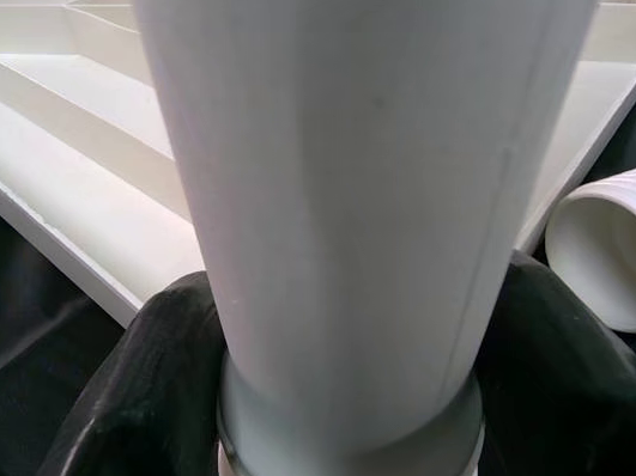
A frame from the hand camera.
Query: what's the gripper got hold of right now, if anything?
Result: a white, tapered cylindrical object
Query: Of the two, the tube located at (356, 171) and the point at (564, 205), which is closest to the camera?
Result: the tube located at (356, 171)
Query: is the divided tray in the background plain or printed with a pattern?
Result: plain, no printed pattern
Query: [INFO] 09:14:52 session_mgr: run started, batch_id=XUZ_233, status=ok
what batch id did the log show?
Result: XUZ_233
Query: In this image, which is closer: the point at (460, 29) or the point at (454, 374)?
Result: the point at (460, 29)
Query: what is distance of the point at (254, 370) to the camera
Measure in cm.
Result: 6.1 centimetres
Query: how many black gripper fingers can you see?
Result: There are two black fingers in view.
